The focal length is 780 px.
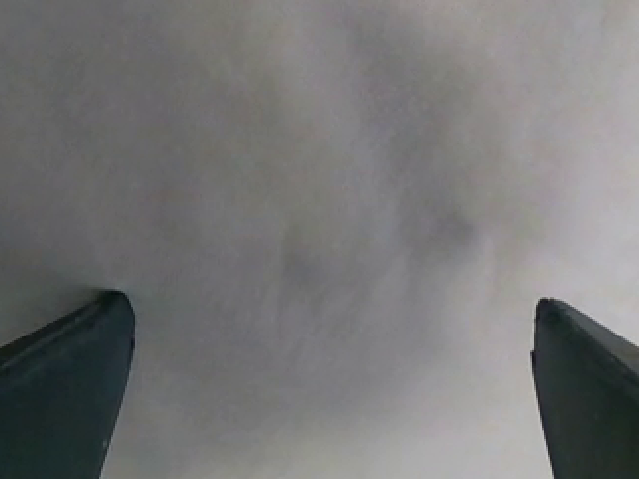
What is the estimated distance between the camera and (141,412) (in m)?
0.17

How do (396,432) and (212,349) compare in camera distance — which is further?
(396,432)

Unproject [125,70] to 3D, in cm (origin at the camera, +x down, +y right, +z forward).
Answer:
(-2.8, -3.2, 12.9)

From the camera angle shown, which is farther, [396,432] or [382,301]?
[396,432]

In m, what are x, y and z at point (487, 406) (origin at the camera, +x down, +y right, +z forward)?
(0.046, 0.046, 0.211)

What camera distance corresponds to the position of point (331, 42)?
0.459ft

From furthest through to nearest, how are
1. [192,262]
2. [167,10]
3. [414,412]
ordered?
1. [414,412]
2. [192,262]
3. [167,10]

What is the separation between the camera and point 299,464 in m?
0.19

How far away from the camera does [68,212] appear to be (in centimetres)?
13.8

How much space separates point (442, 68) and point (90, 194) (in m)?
0.07

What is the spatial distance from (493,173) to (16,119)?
9.7cm

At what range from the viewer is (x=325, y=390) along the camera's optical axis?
18.5 centimetres

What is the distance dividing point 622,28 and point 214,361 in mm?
113

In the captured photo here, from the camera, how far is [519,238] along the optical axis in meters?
0.18

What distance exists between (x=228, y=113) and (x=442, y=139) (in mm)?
46

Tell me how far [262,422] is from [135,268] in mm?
54

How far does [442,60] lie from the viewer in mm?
150

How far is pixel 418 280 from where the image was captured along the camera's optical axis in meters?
0.18

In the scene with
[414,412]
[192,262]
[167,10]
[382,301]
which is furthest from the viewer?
[414,412]

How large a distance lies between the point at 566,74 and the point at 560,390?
0.07 m

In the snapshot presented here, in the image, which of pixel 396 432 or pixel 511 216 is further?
pixel 396 432

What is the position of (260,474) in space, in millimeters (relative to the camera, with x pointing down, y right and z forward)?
(57, -14, 191)

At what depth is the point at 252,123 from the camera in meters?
0.14
